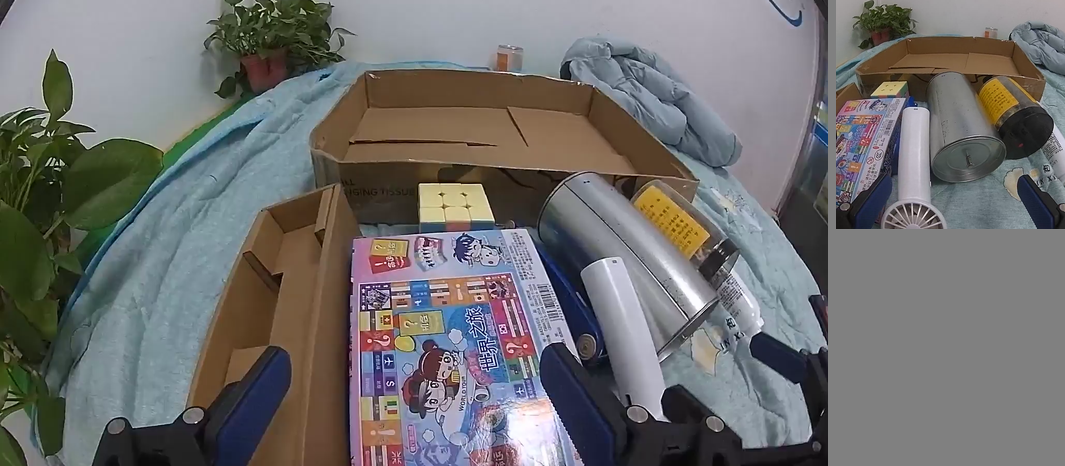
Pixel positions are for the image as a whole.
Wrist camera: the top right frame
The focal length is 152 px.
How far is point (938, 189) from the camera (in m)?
0.191
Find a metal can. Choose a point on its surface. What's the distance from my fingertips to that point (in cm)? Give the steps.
Where the fingertips would meet: pixel (955, 172), depth ≈ 12.9 cm
Metal can: pixel (962, 127), depth ≈ 15.9 cm
Forward = object depth - fingertip depth = 15.9 - 12.9 = 3.0 cm
Right of the fingertips ≈ 0.8 cm
Down from the fingertips ≈ -3.9 cm
Total distance = sqrt(forward^2 + right^2 + down^2) = sqrt(3.0^2 + 0.8^2 + (-3.9)^2) = 5.0 cm
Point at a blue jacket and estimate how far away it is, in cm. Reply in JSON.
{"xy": [1057, 56], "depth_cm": 47.2}
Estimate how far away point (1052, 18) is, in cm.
71.5
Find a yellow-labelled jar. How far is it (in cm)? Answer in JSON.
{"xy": [1011, 113], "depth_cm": 17.9}
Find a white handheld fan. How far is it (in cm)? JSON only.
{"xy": [914, 156], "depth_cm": 15.4}
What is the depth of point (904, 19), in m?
0.893
